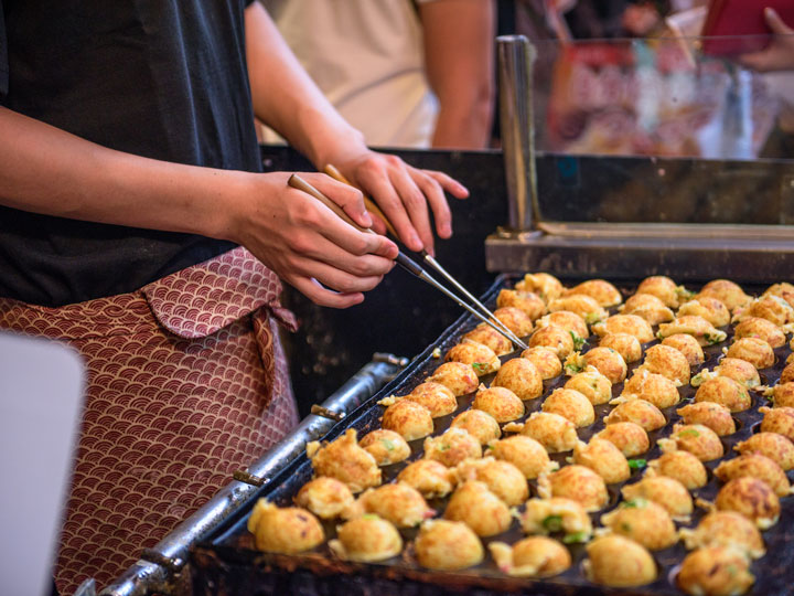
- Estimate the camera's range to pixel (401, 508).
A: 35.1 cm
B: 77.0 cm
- B
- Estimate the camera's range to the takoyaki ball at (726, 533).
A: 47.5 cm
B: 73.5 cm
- B
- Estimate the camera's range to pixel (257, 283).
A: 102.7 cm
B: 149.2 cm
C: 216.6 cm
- A
